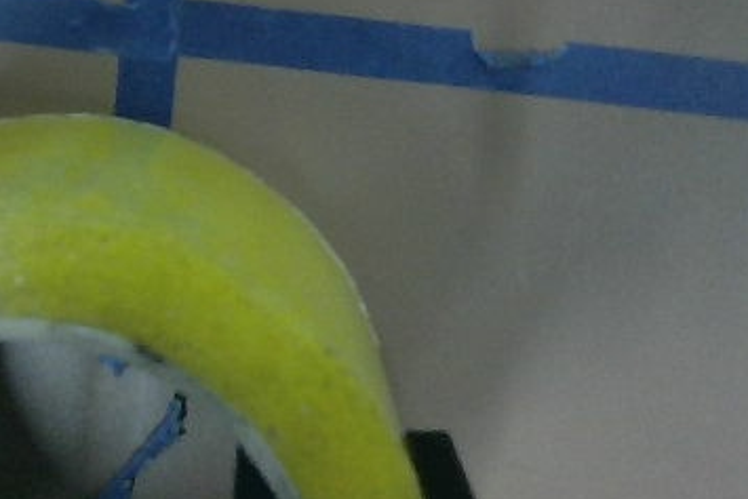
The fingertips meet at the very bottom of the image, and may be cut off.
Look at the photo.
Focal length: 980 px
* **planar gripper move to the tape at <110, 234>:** Left 3.0 cm, up 5.2 cm.
